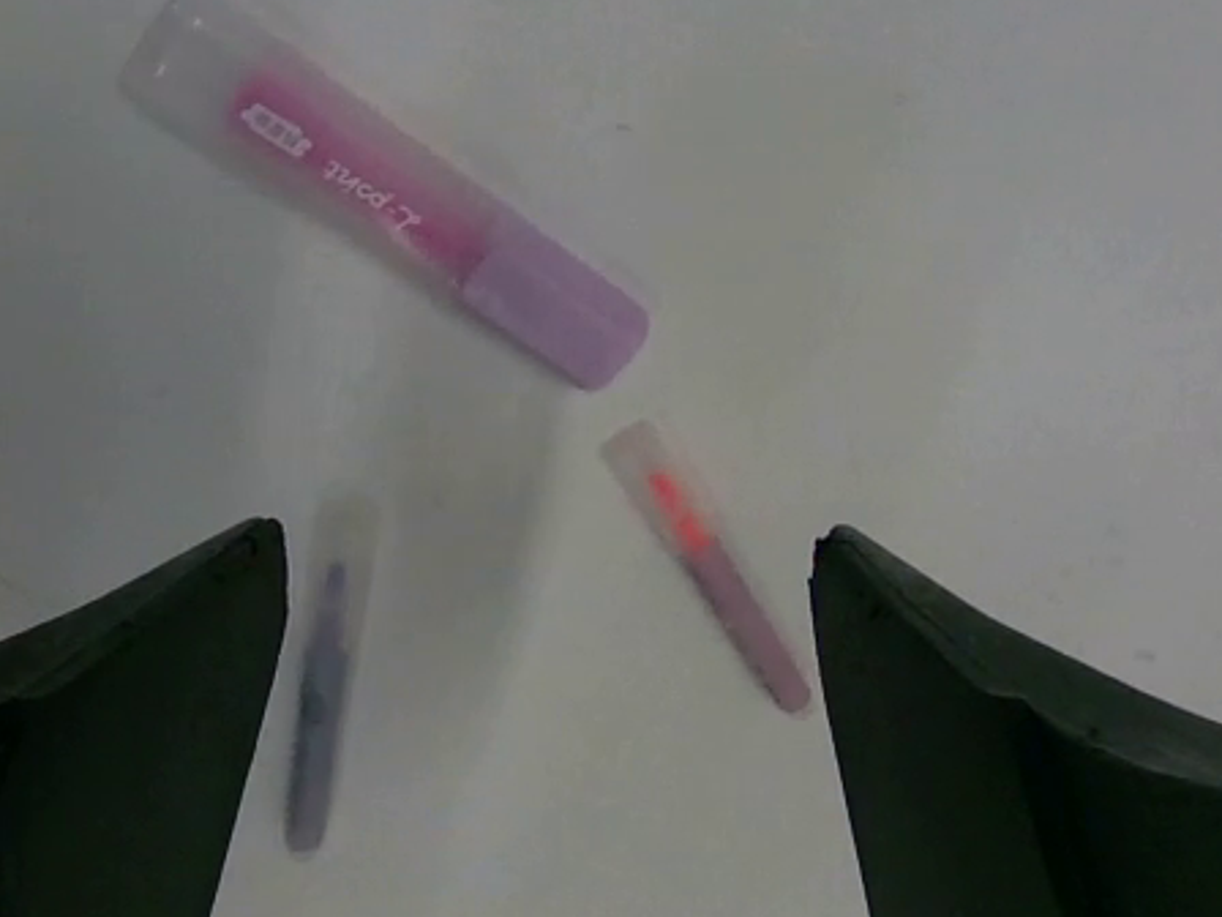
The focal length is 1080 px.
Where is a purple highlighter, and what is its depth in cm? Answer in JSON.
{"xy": [385, 189], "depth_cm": 20.8}
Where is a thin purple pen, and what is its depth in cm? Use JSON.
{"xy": [315, 702], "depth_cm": 28.7}
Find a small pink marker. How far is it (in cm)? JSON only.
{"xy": [705, 560], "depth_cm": 28.6}
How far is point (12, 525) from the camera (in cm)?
24.1
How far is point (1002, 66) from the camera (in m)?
0.23
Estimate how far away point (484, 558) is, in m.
0.28
